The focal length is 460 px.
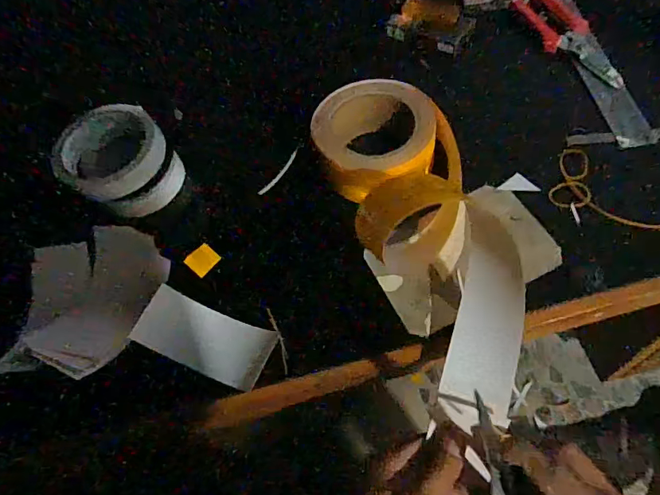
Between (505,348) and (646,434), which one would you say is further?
(646,434)

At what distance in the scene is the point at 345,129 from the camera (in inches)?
17.28

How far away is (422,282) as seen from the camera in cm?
39.4

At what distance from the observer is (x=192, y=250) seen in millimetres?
449

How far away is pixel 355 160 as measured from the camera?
1.413 ft

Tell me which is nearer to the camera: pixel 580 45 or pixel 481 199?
pixel 481 199

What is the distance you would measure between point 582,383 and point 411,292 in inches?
33.90

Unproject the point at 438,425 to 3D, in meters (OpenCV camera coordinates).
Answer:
(0.078, 0.125, 0.323)

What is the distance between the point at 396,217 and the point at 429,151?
2.69 inches

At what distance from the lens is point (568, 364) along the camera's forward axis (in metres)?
1.049

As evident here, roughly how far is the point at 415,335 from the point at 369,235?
0.100 m

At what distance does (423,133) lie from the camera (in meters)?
0.423

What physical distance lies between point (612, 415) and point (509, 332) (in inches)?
35.03

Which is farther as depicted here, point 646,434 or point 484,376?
point 646,434

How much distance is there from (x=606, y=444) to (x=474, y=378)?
889 mm

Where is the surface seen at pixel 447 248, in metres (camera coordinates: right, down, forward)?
(0.106, 0.001, 0.401)

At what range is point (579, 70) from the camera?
0.479 meters

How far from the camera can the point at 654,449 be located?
929 mm

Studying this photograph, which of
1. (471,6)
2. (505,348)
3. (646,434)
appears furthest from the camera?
(646,434)

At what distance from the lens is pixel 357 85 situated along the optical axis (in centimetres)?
44.7

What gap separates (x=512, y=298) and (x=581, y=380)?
34.70 inches

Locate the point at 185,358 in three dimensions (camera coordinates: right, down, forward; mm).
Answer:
(-112, 88, 380)

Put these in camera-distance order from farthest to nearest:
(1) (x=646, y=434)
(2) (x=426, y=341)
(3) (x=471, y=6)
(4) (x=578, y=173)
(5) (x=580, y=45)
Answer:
1. (1) (x=646, y=434)
2. (3) (x=471, y=6)
3. (5) (x=580, y=45)
4. (4) (x=578, y=173)
5. (2) (x=426, y=341)
